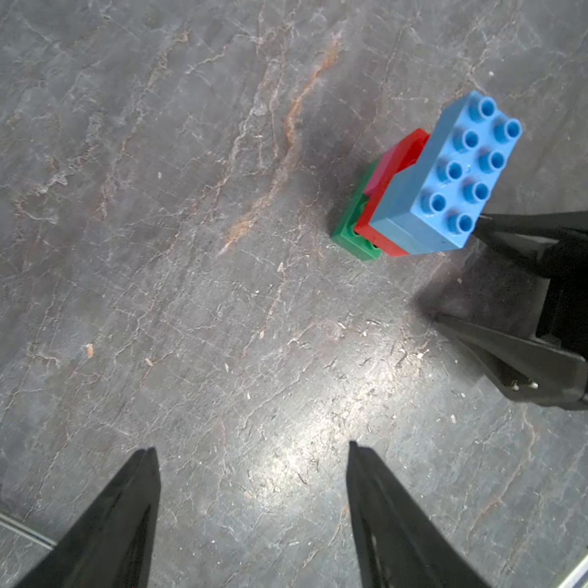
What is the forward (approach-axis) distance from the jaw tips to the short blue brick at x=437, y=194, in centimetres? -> Approx. 8.7 cm.
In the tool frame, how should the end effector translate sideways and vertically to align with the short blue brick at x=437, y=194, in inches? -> Right by 3.3 in; up by 2.2 in.
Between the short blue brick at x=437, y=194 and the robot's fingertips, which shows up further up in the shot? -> The short blue brick at x=437, y=194.
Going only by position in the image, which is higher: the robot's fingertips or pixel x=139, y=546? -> The robot's fingertips.
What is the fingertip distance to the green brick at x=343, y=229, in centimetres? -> Approx. 17.2 cm.
